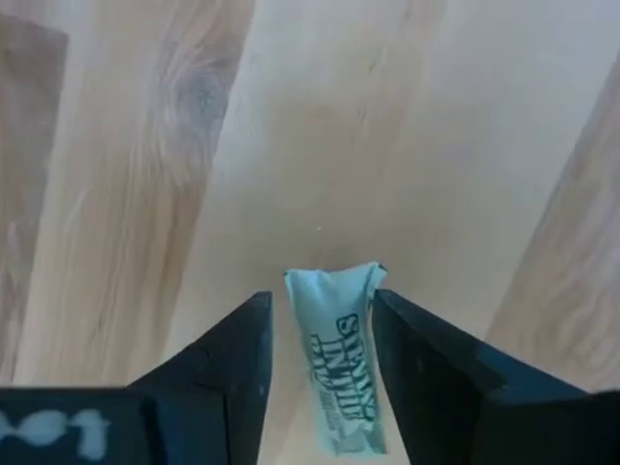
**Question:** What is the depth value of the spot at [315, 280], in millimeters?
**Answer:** 113 mm

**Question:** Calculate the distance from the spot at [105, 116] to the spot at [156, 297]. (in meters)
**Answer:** 0.05 m

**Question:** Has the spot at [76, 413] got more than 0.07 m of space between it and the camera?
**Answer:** no

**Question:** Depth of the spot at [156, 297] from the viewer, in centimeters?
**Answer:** 12 cm

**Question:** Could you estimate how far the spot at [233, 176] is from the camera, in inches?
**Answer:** 4 in

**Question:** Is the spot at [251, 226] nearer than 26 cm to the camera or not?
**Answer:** yes

